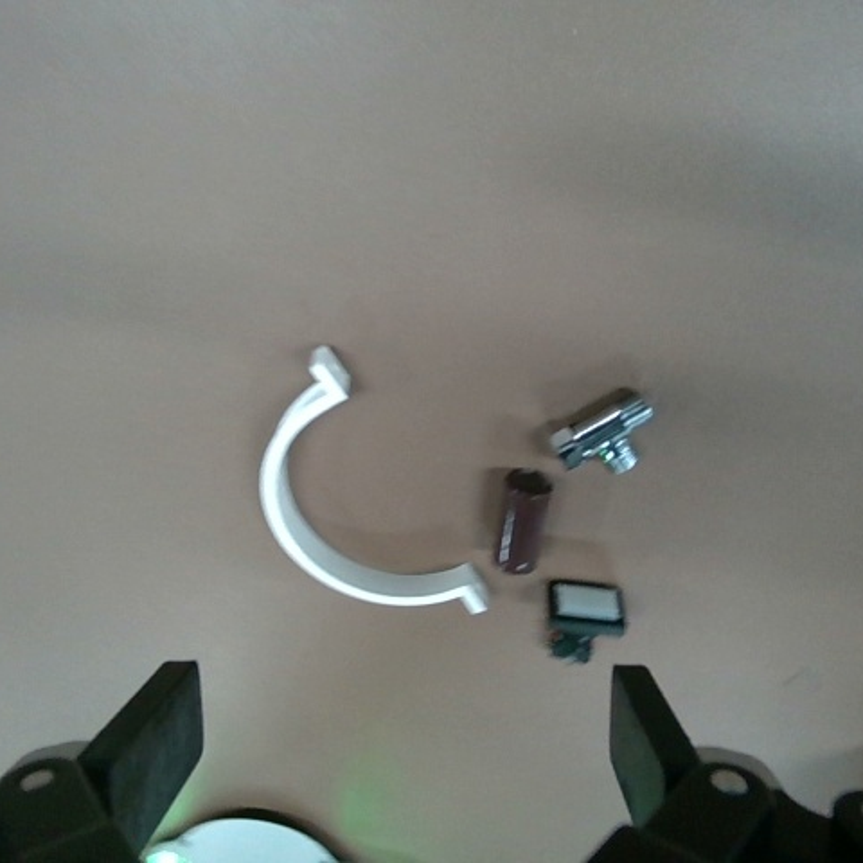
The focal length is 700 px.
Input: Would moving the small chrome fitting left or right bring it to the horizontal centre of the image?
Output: Left
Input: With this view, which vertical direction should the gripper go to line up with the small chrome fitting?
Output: Up
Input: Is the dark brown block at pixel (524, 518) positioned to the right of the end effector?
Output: Yes
